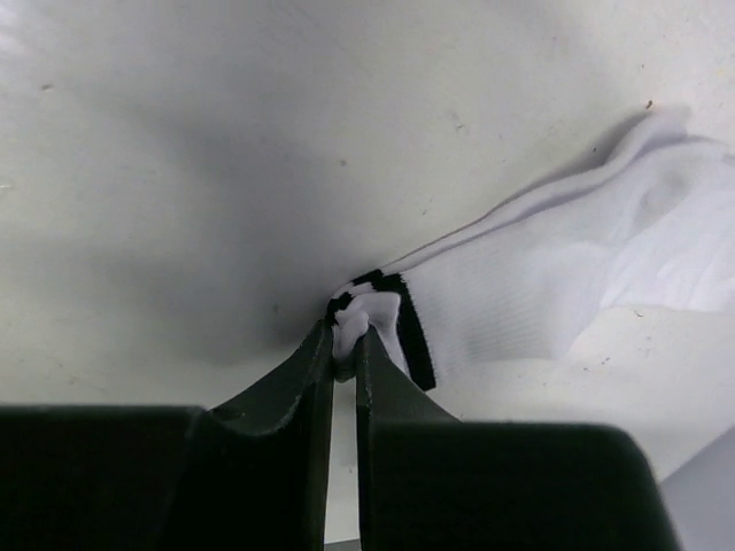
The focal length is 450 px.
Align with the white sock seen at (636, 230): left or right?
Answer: Right.
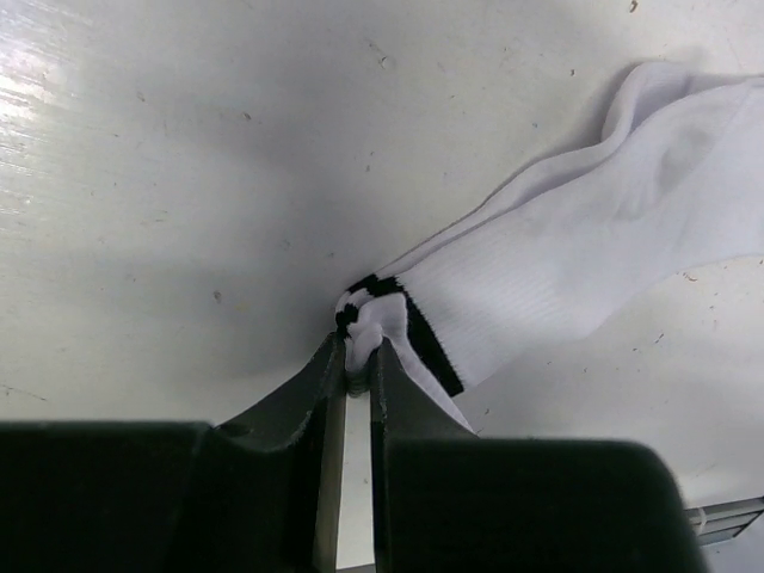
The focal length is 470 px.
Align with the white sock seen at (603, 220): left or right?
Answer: Right.
